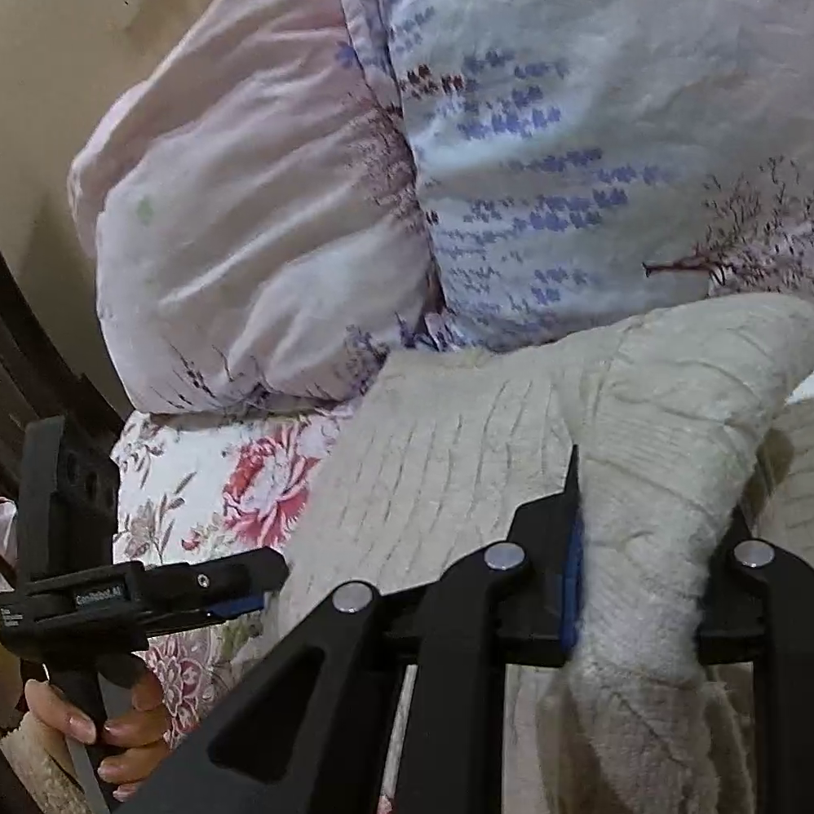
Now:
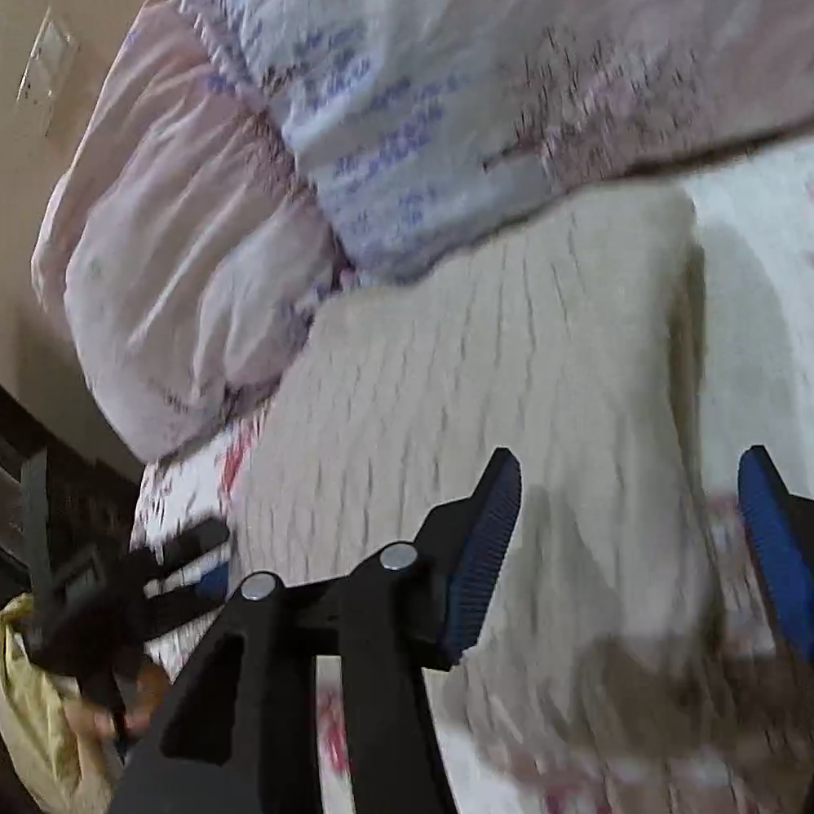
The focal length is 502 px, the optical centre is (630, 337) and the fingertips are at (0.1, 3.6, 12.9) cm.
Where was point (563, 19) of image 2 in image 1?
[795, 154]
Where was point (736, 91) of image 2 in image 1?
out of view
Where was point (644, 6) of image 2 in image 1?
out of view
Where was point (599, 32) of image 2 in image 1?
out of view
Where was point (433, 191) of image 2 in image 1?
[580, 277]
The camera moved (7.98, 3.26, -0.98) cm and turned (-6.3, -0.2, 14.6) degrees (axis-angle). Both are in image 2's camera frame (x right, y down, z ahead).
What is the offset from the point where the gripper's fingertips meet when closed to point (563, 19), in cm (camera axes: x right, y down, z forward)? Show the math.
Same point in image 1: (795, 154)
Lens distortion: too large to triangulate
Depth ≈ 20.1 cm
Right of the camera ≈ -3.2 cm
Down from the camera ≈ -15.0 cm
From the fingertips = (right, down, depth) − fingertips = (-3.2, -15.0, 20.1) − (0.1, 3.6, 12.9) = (-3.3, -18.6, 7.2) cm
Between the fingers? no
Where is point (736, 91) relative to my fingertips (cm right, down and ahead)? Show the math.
Same point in image 1: out of view, so can't triangulate
Depth ≈ 22.7 cm
Right of the camera ≈ 5.4 cm
Down from the camera ≈ -12.4 cm
From the fingertips = (right, down, depth) − fingertips = (5.4, -12.4, 22.7) − (0.1, 3.6, 12.9) = (5.3, -16.0, 9.8) cm
Between the fingers? no
